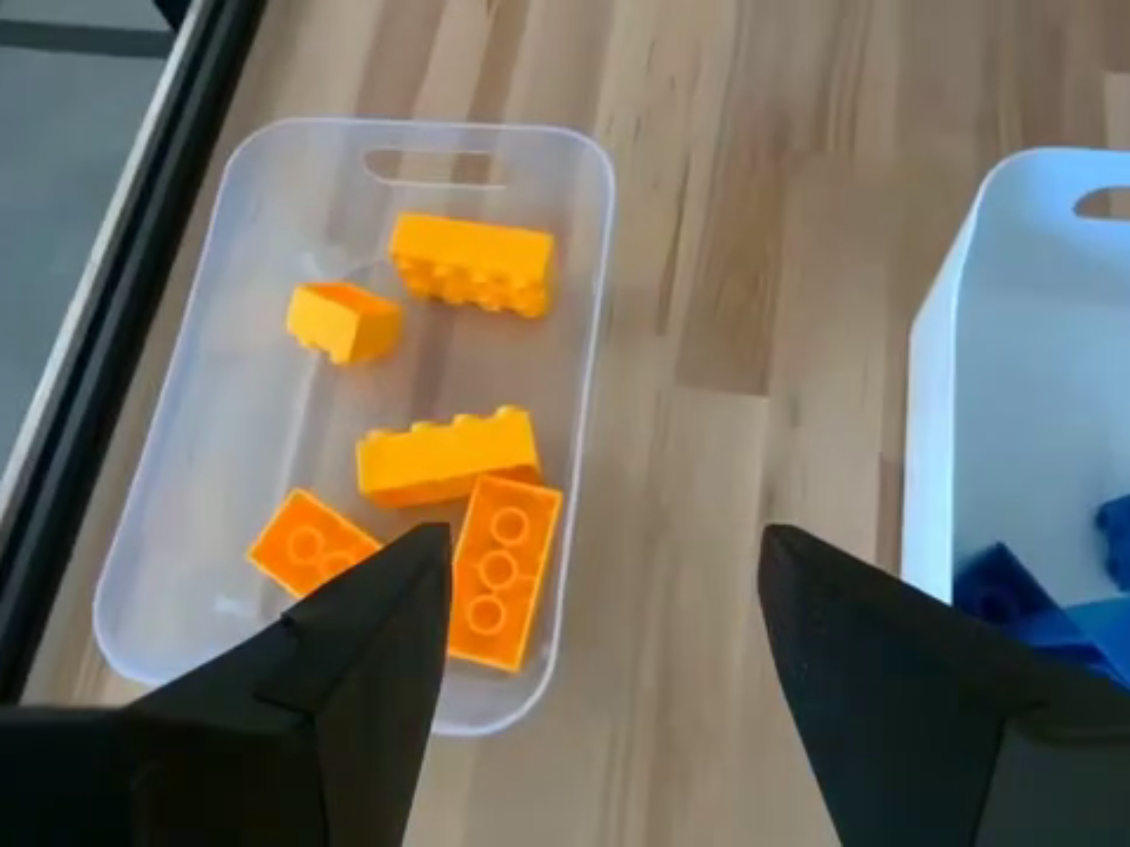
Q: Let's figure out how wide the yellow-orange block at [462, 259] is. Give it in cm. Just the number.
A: 3.2
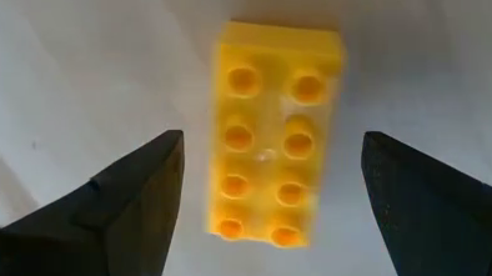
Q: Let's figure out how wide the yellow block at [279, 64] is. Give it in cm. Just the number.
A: 2.9
